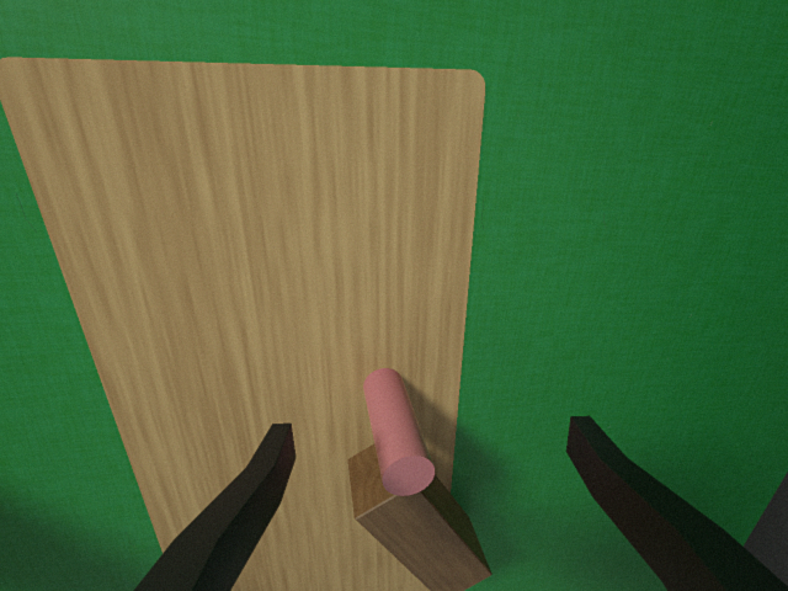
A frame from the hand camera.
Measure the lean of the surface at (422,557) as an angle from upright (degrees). 90
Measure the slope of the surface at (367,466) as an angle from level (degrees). 90
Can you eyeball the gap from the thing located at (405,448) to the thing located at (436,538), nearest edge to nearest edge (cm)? 2.6
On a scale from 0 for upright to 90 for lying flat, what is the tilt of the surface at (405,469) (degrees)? 90
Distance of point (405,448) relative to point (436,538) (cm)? 11.0
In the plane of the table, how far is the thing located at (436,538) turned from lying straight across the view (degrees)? 60
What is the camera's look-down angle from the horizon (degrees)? 64
